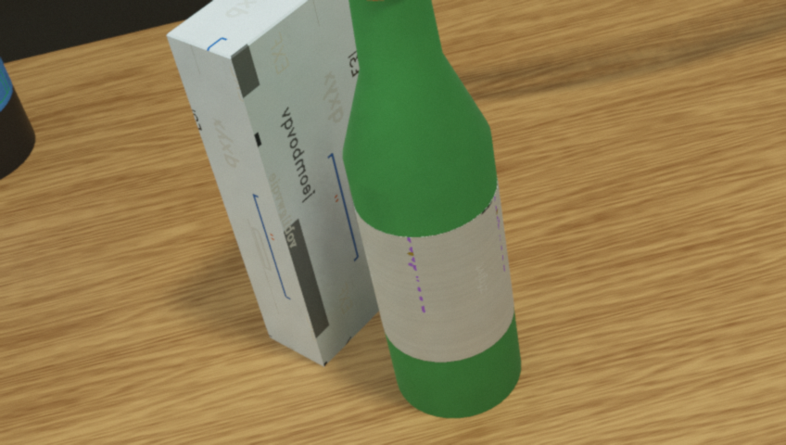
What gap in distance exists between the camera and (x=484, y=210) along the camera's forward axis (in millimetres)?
467

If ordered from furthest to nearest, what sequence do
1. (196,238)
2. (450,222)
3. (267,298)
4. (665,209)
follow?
1. (196,238)
2. (665,209)
3. (267,298)
4. (450,222)

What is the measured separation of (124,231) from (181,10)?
32.7 centimetres

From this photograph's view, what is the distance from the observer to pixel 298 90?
489 millimetres

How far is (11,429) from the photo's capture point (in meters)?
0.576

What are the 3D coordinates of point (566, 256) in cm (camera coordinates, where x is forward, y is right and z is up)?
(60.3, 8.9, -1.7)

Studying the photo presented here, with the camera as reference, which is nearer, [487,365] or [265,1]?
[265,1]

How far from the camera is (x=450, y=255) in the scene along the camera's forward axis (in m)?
0.469

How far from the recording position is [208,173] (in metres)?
0.701

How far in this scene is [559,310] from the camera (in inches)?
22.70

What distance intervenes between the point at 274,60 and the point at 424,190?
0.083 m

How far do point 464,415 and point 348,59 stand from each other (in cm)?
16.9

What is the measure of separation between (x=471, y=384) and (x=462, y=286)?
0.062 metres

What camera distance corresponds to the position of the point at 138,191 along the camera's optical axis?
0.699 m

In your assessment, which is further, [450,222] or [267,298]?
[267,298]

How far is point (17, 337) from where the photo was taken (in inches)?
24.53

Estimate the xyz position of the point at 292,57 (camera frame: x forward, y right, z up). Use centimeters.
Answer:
(47.9, -4.1, 6.7)
